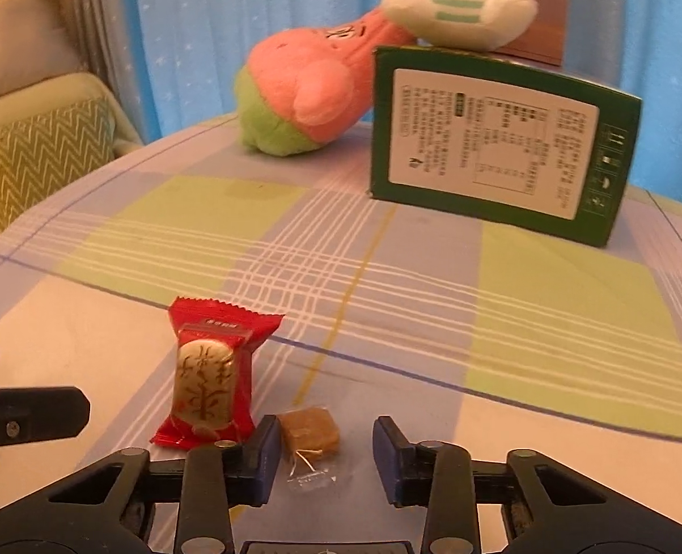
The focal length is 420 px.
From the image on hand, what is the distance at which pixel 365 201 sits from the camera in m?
0.348

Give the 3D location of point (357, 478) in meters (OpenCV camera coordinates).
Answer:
(0.007, 0.079, 0.154)

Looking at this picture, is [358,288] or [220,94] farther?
[220,94]

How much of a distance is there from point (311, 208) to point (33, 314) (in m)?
0.223

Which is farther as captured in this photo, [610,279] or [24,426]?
[610,279]

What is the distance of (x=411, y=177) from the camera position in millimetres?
331

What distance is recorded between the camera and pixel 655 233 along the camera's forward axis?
339 mm

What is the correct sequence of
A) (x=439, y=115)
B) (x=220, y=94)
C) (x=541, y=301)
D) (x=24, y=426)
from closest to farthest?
(x=24, y=426), (x=541, y=301), (x=439, y=115), (x=220, y=94)

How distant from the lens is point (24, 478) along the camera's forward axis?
139 millimetres

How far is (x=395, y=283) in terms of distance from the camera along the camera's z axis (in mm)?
255

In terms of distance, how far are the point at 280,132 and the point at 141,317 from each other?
248 mm

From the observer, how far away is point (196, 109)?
1.083 metres

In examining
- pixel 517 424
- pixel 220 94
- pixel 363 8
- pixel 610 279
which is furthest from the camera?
pixel 220 94

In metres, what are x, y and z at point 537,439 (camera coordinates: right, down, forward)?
(0.089, 0.070, 0.166)

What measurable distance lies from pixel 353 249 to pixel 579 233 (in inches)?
7.24

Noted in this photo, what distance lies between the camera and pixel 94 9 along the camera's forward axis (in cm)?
99.4

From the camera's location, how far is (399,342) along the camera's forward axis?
21.6cm

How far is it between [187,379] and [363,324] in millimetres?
103

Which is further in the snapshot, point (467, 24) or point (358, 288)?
point (467, 24)

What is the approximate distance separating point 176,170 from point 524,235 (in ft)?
1.123

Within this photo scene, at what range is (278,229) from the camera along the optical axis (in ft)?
1.009

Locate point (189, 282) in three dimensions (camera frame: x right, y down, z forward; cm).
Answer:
(-9.5, 0.2, 25.7)

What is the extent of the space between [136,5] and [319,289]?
1.279 metres
